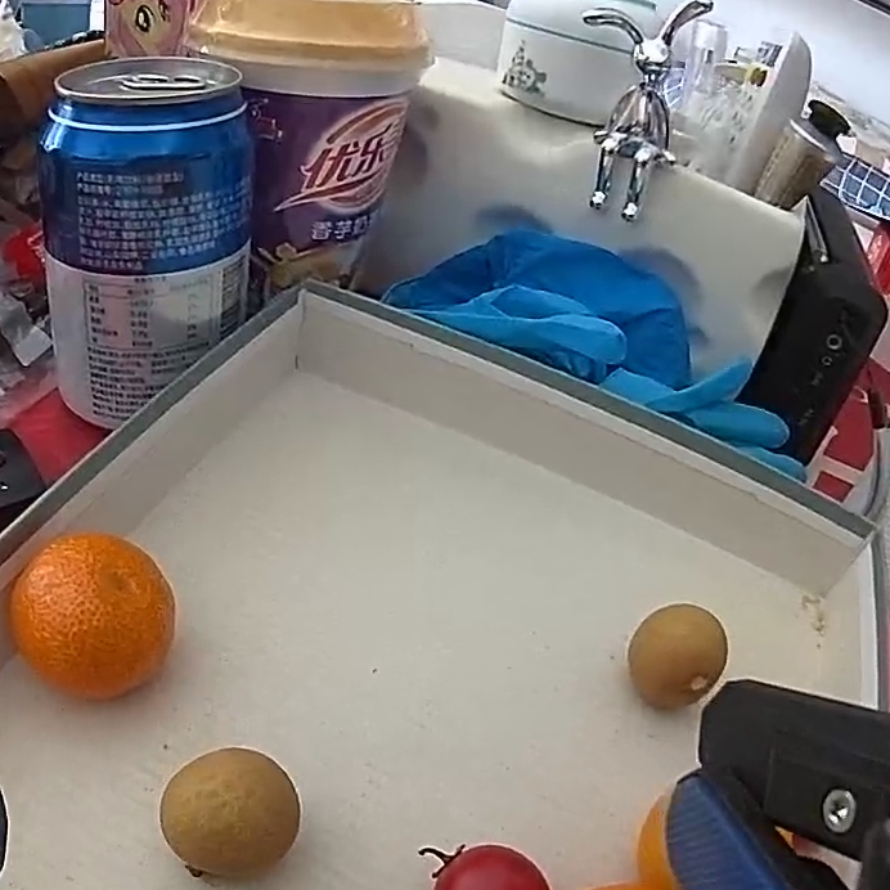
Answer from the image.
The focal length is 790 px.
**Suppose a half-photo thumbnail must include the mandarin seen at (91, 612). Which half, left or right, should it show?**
Left.

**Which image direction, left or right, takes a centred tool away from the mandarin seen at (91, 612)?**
Right.

